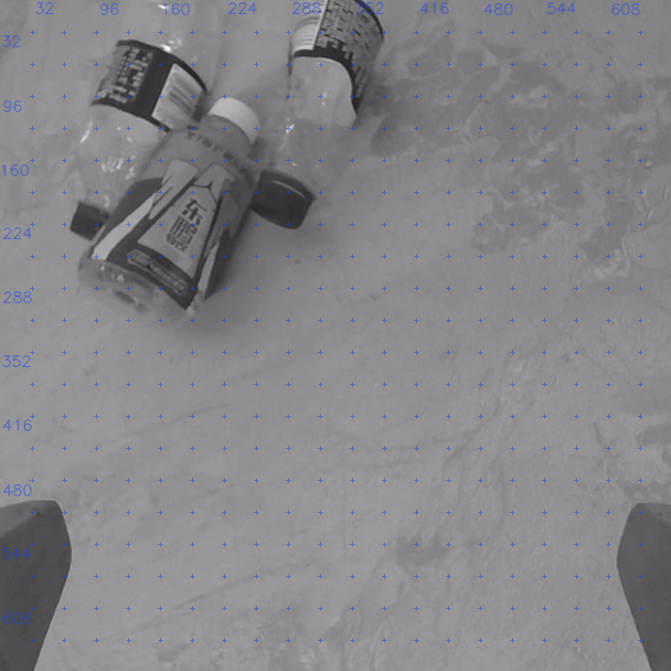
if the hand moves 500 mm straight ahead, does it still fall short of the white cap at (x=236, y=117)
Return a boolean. False
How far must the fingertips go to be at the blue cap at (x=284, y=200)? 212 mm
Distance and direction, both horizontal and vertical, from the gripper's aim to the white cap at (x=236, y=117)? Left by 62 mm and up by 38 mm
